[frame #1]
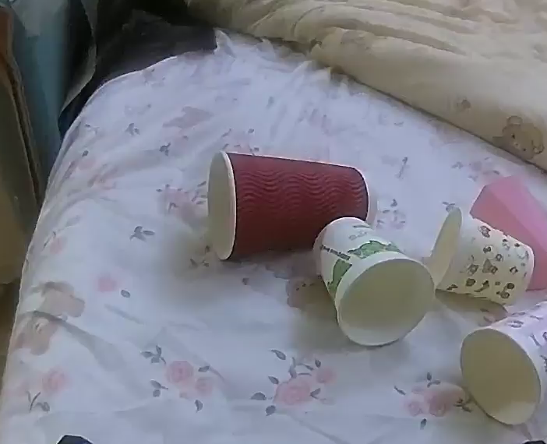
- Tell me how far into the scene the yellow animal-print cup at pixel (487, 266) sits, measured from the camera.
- 331 millimetres.
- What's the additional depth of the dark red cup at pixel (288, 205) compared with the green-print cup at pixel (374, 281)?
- 64 millimetres.
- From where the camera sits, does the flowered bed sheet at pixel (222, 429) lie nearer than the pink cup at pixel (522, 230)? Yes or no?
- Yes.
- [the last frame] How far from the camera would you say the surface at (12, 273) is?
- 872 millimetres.
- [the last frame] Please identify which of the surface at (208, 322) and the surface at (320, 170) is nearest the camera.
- The surface at (208, 322).
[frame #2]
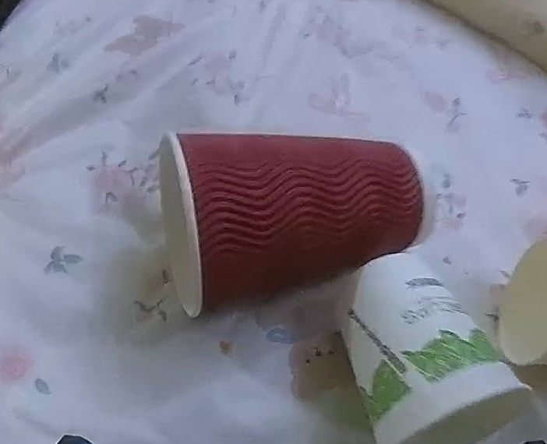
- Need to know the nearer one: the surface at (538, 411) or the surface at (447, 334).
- The surface at (447, 334).
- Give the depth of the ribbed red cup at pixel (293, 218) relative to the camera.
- 201 millimetres.
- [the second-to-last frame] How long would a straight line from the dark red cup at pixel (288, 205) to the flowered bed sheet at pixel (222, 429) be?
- 171 millimetres.
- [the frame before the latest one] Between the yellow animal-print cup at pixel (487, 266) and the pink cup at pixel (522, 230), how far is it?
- 78 millimetres.
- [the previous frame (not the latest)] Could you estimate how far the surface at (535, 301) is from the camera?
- 369 millimetres.
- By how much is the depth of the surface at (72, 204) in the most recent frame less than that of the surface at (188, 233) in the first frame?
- 149 millimetres.
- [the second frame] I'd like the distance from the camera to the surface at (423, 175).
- 234 millimetres.
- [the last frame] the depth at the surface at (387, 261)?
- 207 millimetres.
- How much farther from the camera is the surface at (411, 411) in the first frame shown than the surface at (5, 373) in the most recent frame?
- 84 millimetres.
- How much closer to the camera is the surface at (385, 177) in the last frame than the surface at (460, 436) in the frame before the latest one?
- 45 millimetres.
